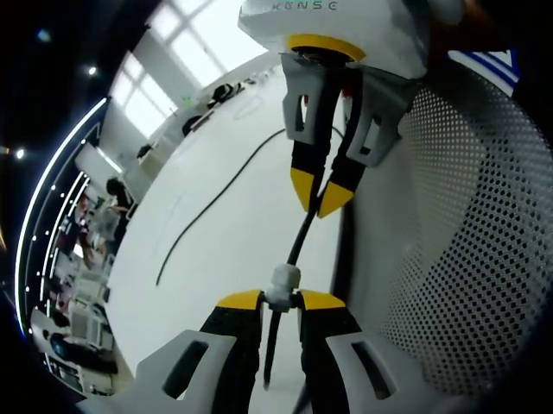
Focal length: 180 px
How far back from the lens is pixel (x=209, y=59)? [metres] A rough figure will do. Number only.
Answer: 1.71
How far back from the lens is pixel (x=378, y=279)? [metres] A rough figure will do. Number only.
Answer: 0.20
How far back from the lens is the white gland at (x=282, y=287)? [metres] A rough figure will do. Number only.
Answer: 0.11
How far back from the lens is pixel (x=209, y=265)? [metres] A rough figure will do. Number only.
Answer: 0.35
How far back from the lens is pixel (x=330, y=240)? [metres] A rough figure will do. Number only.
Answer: 0.27
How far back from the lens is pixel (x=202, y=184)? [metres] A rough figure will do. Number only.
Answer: 0.57
